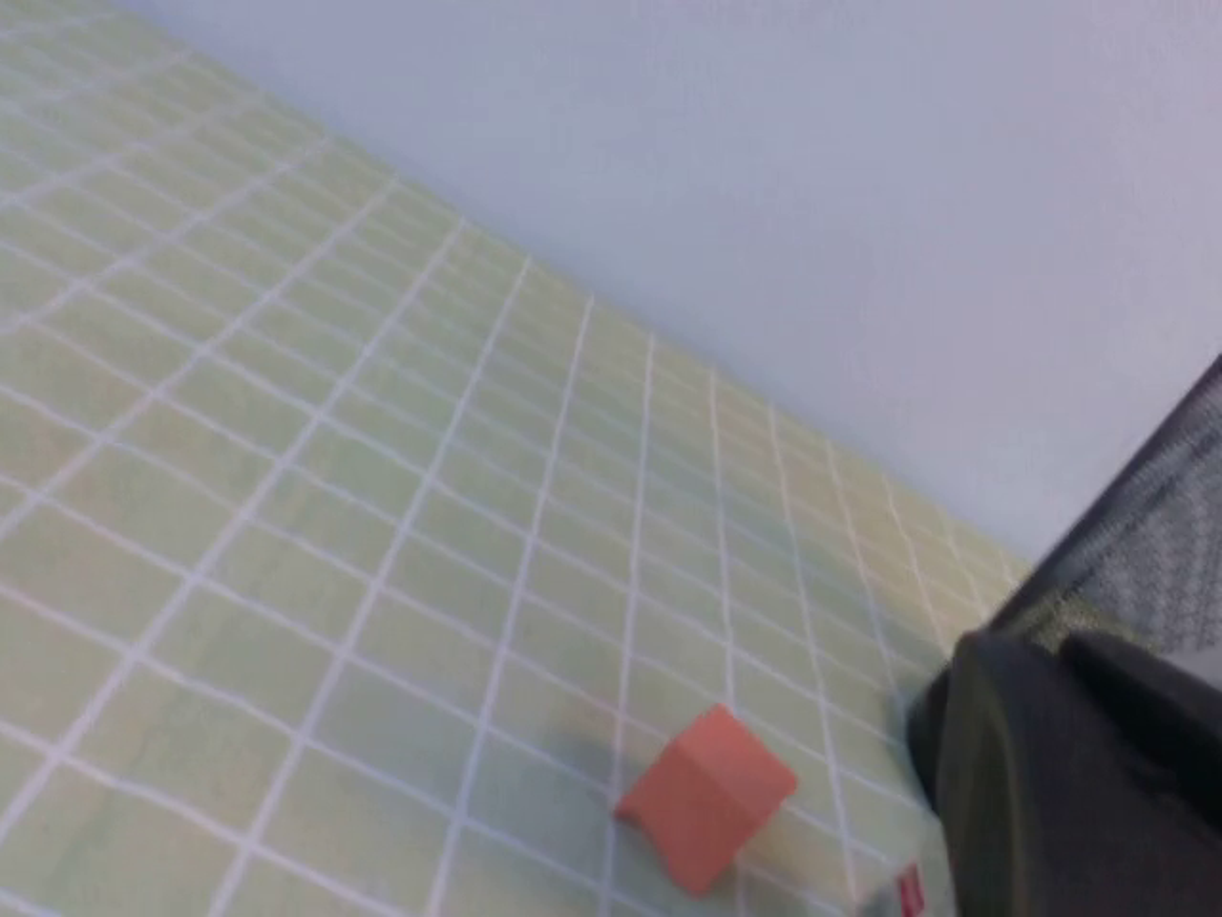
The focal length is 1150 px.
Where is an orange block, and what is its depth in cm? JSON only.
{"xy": [705, 795], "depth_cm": 34.6}
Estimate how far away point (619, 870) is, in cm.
34.5
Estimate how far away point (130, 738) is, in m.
0.29
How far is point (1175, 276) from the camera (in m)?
0.75
